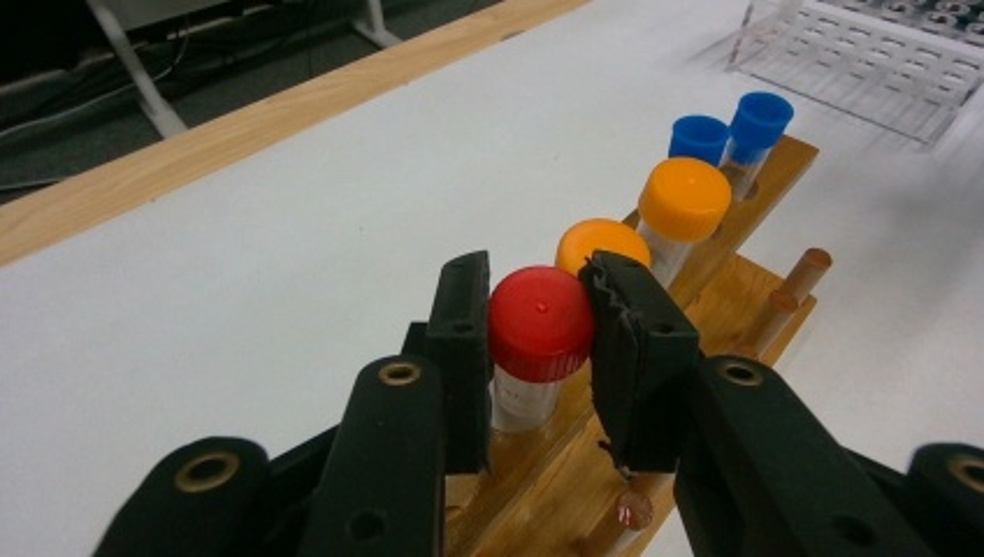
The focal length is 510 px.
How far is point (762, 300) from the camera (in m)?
0.241
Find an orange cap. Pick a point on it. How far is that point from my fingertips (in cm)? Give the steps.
Where the fingertips would meet: pixel (534, 312), depth ≈ 11.4 cm
Orange cap: pixel (685, 200), depth ≈ 12.4 cm
Ahead = object depth − fingertip depth = 12.4 − 11.4 = 1.0 cm
Right of the fingertips ≈ 3.8 cm
Down from the fingertips ≈ -2.7 cm
Total distance = √(ahead² + right² + down²) = √(1.0² + 3.8² + (-2.7)²) = 4.8 cm
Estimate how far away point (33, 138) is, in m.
1.389
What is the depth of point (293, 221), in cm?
30.1
